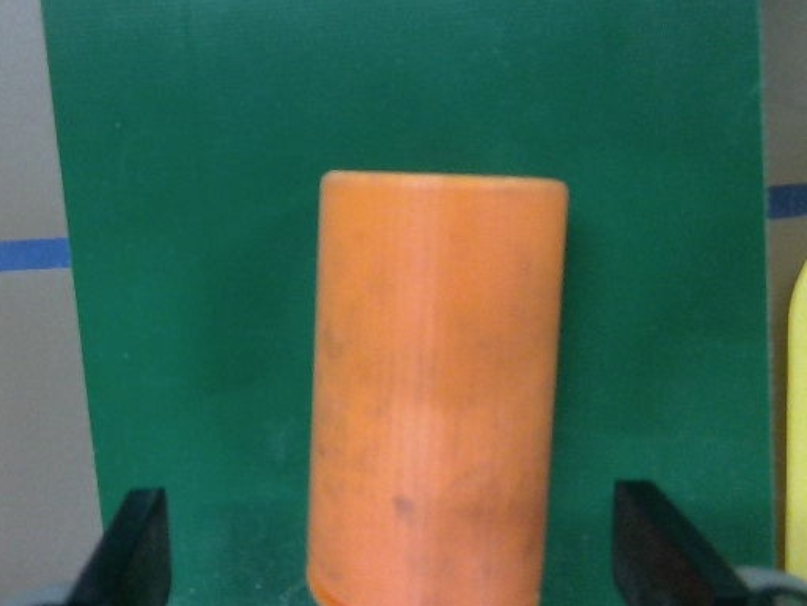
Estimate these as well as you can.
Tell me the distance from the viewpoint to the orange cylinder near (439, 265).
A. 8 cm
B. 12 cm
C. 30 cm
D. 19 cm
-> B. 12 cm
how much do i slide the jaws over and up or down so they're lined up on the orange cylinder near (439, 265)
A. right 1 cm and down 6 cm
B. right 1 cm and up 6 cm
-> B. right 1 cm and up 6 cm
